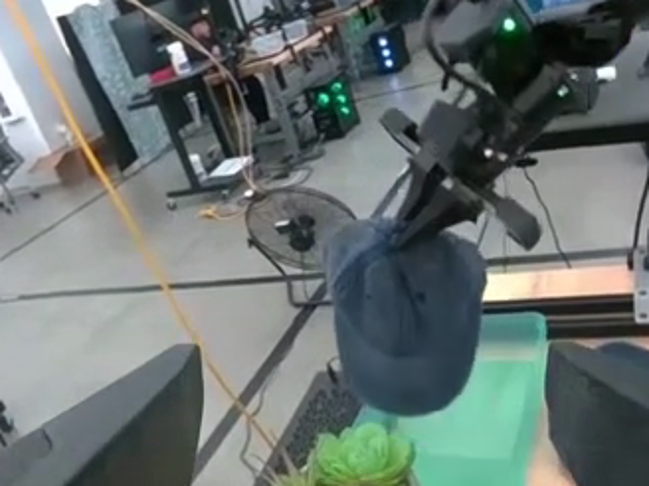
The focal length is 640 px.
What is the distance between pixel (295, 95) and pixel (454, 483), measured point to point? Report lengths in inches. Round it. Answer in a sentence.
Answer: The real-world distance between pixel (295, 95) and pixel (454, 483) is approximately 198 in.
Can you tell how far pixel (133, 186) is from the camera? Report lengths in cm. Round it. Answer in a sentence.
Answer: The z-distance from the camera to pixel (133, 186) is 593 cm.
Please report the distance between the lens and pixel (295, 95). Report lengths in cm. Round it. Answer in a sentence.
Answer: Relative to the camera, pixel (295, 95) sits at a depth of 546 cm.
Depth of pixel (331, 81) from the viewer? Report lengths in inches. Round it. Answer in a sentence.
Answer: Pixel (331, 81) lies at roughly 218 in from the camera.
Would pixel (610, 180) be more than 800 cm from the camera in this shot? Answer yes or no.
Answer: no
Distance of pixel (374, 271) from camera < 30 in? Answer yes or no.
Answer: yes
